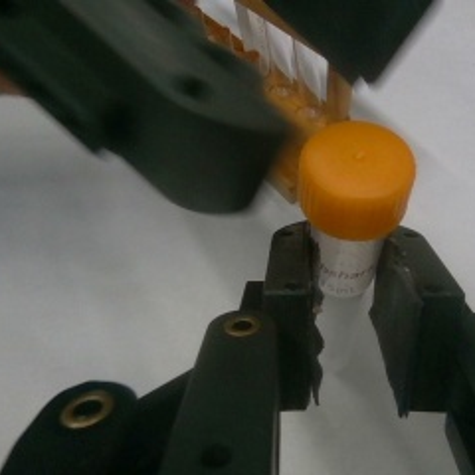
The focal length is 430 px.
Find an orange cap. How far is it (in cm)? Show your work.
Pixel: (357, 157)
Opposite edges: (347, 237), (363, 124)
Span in pixels = sqrt((363 - 347)^2 + (237 - 124)^2) = 114 px
True span ≈ 1.8 cm
Depth = focal length * true span / span in pixels = 430 * 1.8 / 114 = 6.8 cm
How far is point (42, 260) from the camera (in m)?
0.235
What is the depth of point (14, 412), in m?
0.186
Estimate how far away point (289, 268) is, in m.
0.078
